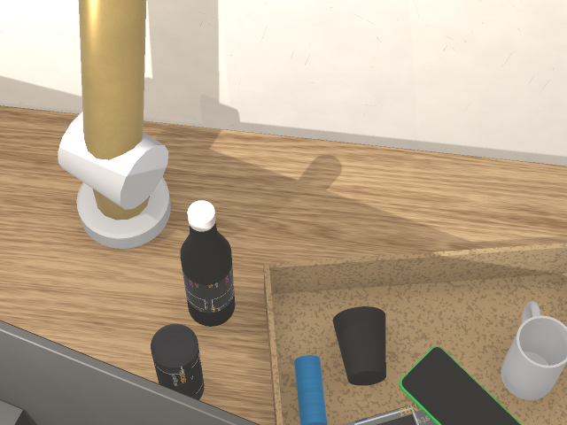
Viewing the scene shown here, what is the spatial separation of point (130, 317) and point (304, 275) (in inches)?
8.94

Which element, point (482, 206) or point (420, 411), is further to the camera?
point (482, 206)

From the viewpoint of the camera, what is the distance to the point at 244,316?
1362 millimetres

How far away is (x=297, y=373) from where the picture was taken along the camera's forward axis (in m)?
1.295

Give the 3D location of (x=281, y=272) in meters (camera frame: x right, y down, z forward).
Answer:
(-0.003, 0.074, 1.326)

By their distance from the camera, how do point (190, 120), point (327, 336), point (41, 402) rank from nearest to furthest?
point (41, 402) → point (327, 336) → point (190, 120)

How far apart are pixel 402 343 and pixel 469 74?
0.368 m

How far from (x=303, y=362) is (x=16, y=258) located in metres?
0.407

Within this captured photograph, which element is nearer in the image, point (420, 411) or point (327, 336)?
point (420, 411)

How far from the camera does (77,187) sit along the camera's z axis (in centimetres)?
146.0

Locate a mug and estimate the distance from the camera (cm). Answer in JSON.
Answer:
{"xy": [539, 348], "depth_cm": 131.7}

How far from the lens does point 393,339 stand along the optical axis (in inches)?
52.93

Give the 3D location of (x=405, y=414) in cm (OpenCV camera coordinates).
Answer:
(14.2, 23.6, 125.4)

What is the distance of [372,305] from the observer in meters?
1.368

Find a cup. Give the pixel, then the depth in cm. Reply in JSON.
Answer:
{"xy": [362, 343], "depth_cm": 127.6}

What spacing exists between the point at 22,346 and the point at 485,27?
75.4cm

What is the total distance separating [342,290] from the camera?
4.524 ft

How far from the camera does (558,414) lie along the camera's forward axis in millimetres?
1295

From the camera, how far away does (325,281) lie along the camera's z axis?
1.356 m
